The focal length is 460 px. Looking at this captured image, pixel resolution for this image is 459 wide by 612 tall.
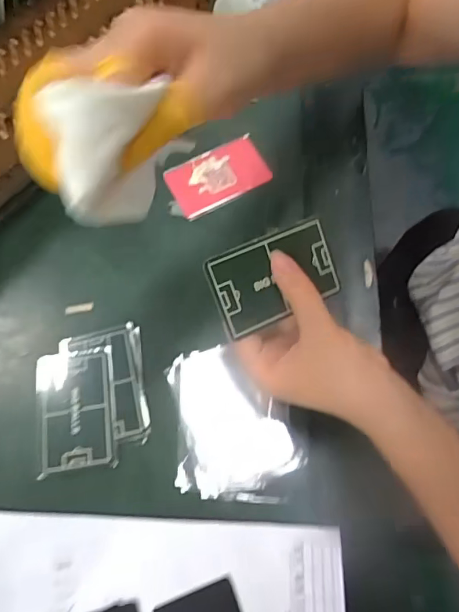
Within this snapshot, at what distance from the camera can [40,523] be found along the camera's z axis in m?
0.312

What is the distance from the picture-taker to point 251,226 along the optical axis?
0.400 metres

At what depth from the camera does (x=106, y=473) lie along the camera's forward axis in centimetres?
31.9

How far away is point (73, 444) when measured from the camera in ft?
1.077

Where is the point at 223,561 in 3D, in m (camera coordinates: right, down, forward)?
(-0.004, 0.166, 0.297)

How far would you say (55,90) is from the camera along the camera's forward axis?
0.540 feet

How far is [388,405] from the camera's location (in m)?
0.288

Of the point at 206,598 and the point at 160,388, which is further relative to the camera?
the point at 160,388

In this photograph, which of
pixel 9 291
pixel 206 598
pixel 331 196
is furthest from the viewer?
pixel 331 196

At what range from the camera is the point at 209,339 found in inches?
13.80

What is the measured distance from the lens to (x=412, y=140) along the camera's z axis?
134.0cm

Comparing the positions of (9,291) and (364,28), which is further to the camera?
(9,291)

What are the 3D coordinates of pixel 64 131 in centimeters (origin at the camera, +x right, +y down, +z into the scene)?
(-6.1, -6.4, 16.8)

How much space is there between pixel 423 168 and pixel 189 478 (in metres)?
1.306

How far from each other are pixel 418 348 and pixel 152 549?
1.138ft

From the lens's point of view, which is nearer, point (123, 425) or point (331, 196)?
point (123, 425)

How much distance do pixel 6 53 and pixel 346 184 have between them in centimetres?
31.0

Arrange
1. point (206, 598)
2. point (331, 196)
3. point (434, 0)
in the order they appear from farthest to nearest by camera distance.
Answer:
point (331, 196), point (434, 0), point (206, 598)

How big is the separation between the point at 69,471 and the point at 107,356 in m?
0.085

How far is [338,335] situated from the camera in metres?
0.273

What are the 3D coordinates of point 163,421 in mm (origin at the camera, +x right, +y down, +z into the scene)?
(-48, 84, 333)

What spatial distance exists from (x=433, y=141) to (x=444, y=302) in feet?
3.833

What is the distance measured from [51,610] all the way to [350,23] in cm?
43.2
